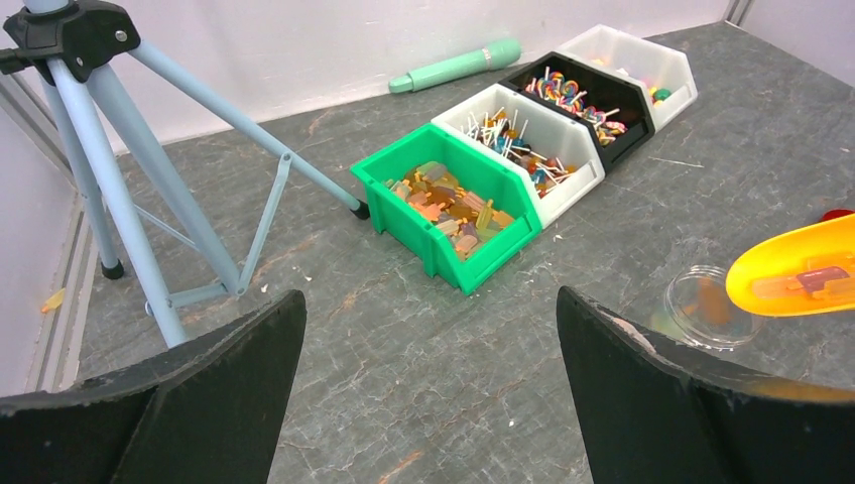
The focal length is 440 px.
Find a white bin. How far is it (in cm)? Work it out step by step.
Pixel: (557, 136)
Edges: (476, 94), (584, 195)
Apparent span = √((584 - 476)² + (195 - 94)²) = 148 px
True span ≈ 18.8 cm
Distance from the camera = focal length · true span / apparent span = 440 · 18.8 / 148 = 55.9 cm
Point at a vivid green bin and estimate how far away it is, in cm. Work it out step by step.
Pixel: (429, 145)
Edges: (385, 148), (509, 257)
Apparent span = √((509 - 385)² + (257 - 148)²) = 165 px
True span ≈ 18.4 cm
Distance from the camera = focal length · true span / apparent span = 440 · 18.4 / 165 = 49.1 cm
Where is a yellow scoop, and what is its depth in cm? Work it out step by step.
Pixel: (790, 277)
Edges: (788, 232), (798, 314)
Apparent span = √((798 - 788)² + (314 - 232)²) = 83 px
True span ≈ 5.6 cm
Distance from the camera = focal length · true span / apparent span = 440 · 5.6 / 83 = 29.7 cm
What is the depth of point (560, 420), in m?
0.372
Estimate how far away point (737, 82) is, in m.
0.698
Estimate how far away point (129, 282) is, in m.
0.481
